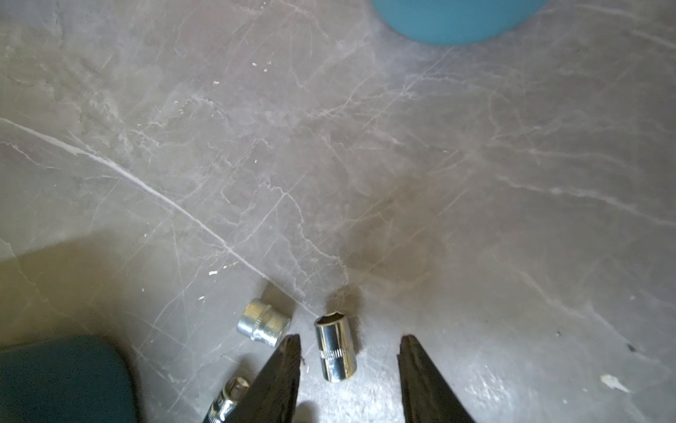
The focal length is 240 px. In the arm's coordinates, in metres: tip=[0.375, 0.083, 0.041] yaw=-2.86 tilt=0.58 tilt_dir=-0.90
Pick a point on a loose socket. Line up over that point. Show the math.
Loose socket: pixel (335, 362)
Spot straight below the gripper: (357, 317)
Gap right in the image ≈ -0.009 m
Gap up in the image ≈ -0.016 m
Image right, in the arm's axes = (cos(yaw), sin(yaw)) = (cos(-2.86), sin(-2.86)) = (-0.961, -0.278)
Image up, in the arm's axes = (-sin(yaw), cos(yaw)) = (0.278, -0.961)
Move = gap right × image right + gap up × image up = -0.009 × (-0.961, -0.278) + (-0.016) × (0.278, -0.961) = (0.004, 0.018) m
Target = tip + move = (0.375, 0.083) + (0.004, 0.018) = (0.379, 0.101) m
Distance to move = √(0.004² + 0.018²) = 0.018 m
Lined up already (within 0.02 m)? 0.018 < 0.02, so yes
